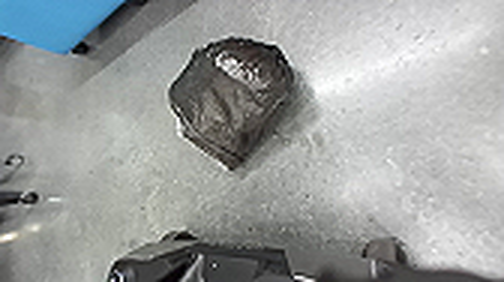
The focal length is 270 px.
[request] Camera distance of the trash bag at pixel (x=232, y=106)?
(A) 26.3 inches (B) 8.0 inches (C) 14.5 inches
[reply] (A)
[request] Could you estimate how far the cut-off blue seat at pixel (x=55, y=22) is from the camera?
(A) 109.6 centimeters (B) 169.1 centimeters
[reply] (A)
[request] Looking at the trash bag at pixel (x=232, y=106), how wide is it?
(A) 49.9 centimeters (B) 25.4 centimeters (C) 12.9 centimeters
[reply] (B)
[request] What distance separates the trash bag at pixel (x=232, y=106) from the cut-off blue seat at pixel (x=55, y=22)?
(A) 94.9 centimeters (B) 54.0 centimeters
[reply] (A)
